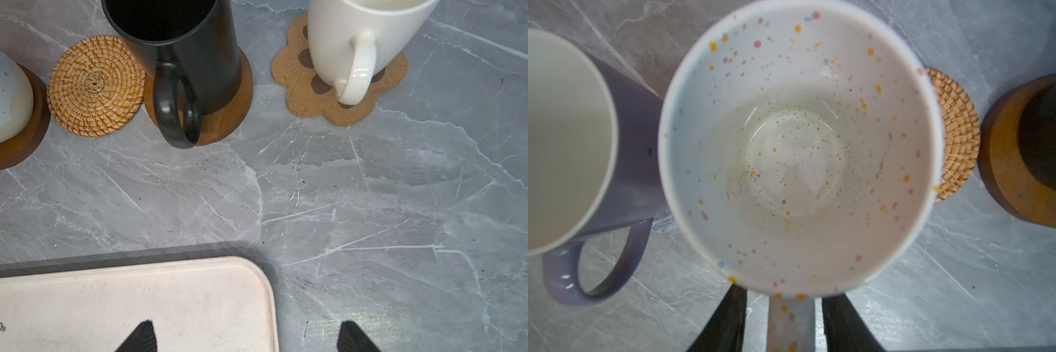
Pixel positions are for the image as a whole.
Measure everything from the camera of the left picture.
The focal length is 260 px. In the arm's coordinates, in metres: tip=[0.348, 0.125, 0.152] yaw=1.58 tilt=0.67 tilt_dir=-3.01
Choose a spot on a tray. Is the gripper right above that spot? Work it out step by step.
Tray: pixel (262, 283)
Where the gripper would land: (267, 285)
Gap right in the picture ≈ -0.006 m
Gap up in the picture ≈ 0.000 m
Picture right, in the arm's axes = (cos(yaw), sin(yaw)) = (cos(1.58), sin(1.58)) = (-0.009, 1.000)
Picture up, in the arm's axes = (-sin(yaw), cos(yaw)) = (-1.000, -0.009)
Move = gap right · picture right + gap up · picture up = -0.006 · (-0.009, 1.000) + 0.000 · (-1.000, -0.009) = (0.000, -0.006) m
Goal = tip + move = (0.348, 0.125) + (0.000, -0.006) = (0.348, 0.119) m
Length of the move = √(0.000² + (-0.006)²) = 0.006 m
Lined up (within 0.02 m)? 0.006 < 0.02, so yes
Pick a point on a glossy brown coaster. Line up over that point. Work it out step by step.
Glossy brown coaster: pixel (4, 153)
Where the gripper would land: (267, 285)
Gap right in the picture ≈ -0.266 m
Gap up in the picture ≈ 0.111 m
Picture right, in the arm's axes = (cos(yaw), sin(yaw)) = (cos(1.58), sin(1.58)) = (-0.009, 1.000)
Picture up, in the arm's axes = (-sin(yaw), cos(yaw)) = (-1.000, -0.009)
Move = gap right · picture right + gap up · picture up = -0.266 · (-0.009, 1.000) + 0.111 · (-1.000, -0.009) = (-0.109, -0.267) m
Goal = tip + move = (0.348, 0.125) + (-0.109, -0.267) = (0.239, -0.142) m
Length of the move = √((-0.109)² + (-0.267)²) = 0.288 m
Lined up before the move (within 0.02 m)? 0.288 ≥ 0.02, so no
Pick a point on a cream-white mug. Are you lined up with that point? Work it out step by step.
Cream-white mug: pixel (372, 19)
Where the gripper would land: (267, 285)
Gap right in the picture ≈ 0.064 m
Gap up in the picture ≈ 0.151 m
Picture right, in the arm's axes = (cos(yaw), sin(yaw)) = (cos(1.58), sin(1.58)) = (-0.009, 1.000)
Picture up, in the arm's axes = (-sin(yaw), cos(yaw)) = (-1.000, -0.009)
Move = gap right · picture right + gap up · picture up = 0.064 · (-0.009, 1.000) + 0.151 · (-1.000, -0.009) = (-0.152, 0.063) m
Goal = tip + move = (0.348, 0.125) + (-0.152, 0.063) = (0.196, 0.188) m
Length of the move = √((-0.152)² + 0.063²) = 0.165 m
Lined up (within 0.02 m)? 0.165 ≥ 0.02, so no
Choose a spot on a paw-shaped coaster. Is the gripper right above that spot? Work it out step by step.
Paw-shaped coaster: pixel (298, 76)
Where the gripper would land: (267, 285)
Gap right in the picture ≈ 0.030 m
Gap up in the picture ≈ 0.181 m
Picture right, in the arm's axes = (cos(yaw), sin(yaw)) = (cos(1.58), sin(1.58)) = (-0.009, 1.000)
Picture up, in the arm's axes = (-sin(yaw), cos(yaw)) = (-1.000, -0.009)
Move = gap right · picture right + gap up · picture up = 0.030 · (-0.009, 1.000) + 0.181 · (-1.000, -0.009) = (-0.181, 0.028) m
Goal = tip + move = (0.348, 0.125) + (-0.181, 0.028) = (0.167, 0.153) m
Length of the move = √((-0.181)² + 0.028²) = 0.183 m
Lined up (within 0.02 m)? 0.183 ≥ 0.02, so no
